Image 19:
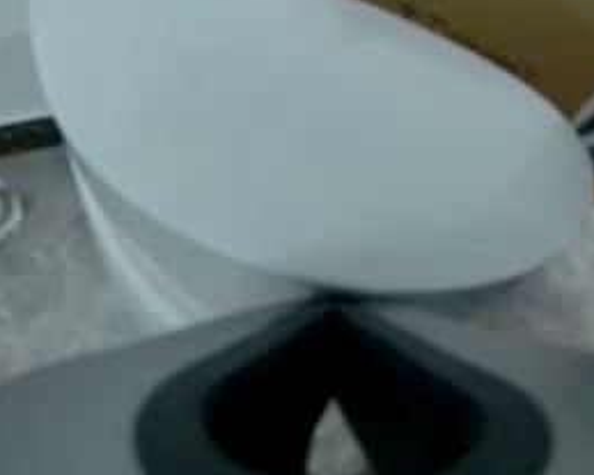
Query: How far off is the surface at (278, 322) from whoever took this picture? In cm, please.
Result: 10.3
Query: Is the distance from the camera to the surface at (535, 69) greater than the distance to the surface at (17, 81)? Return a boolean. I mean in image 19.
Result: false
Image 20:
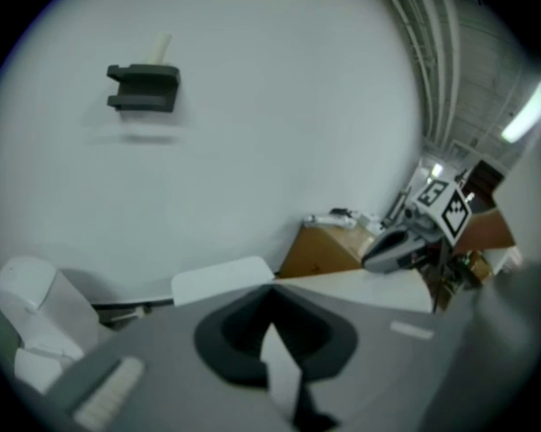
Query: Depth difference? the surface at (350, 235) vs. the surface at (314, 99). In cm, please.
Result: 38.1
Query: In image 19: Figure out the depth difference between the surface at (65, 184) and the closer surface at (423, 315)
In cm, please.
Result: 62.9
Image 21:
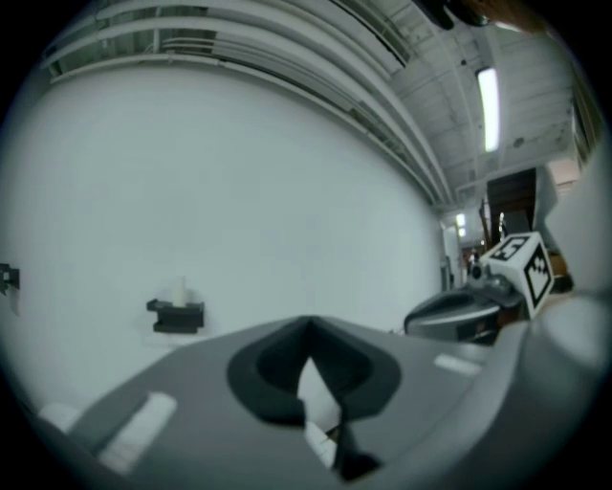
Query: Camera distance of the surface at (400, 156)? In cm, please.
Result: 157.1
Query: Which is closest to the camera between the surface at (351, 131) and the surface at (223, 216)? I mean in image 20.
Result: surface at (223, 216)
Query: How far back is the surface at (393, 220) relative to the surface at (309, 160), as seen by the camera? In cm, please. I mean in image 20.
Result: 194.7
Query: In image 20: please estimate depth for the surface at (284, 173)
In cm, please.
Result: 58.6
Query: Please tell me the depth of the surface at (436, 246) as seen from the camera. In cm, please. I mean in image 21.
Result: 238.6
